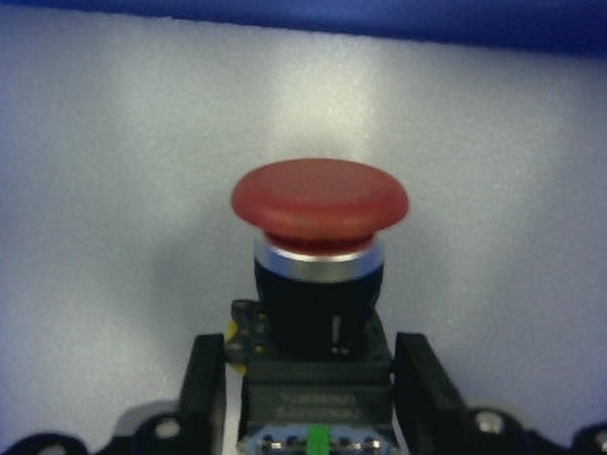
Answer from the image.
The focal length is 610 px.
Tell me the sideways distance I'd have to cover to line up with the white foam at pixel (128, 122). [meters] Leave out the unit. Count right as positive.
-0.046

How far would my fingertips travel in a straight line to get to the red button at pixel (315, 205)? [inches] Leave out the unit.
2.3

